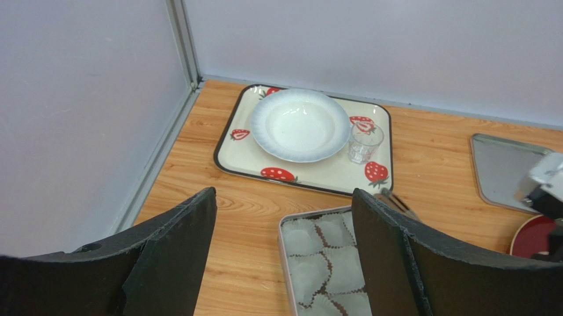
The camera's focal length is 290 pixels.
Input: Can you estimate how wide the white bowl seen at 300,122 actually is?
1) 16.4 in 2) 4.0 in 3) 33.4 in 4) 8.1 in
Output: 4) 8.1 in
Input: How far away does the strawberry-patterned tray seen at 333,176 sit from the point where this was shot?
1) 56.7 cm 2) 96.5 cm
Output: 1) 56.7 cm
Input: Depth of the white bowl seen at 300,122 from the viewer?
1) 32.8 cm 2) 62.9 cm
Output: 2) 62.9 cm
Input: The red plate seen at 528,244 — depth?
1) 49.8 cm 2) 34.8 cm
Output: 1) 49.8 cm
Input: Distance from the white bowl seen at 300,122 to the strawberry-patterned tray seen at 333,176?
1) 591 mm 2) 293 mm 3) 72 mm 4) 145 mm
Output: 4) 145 mm
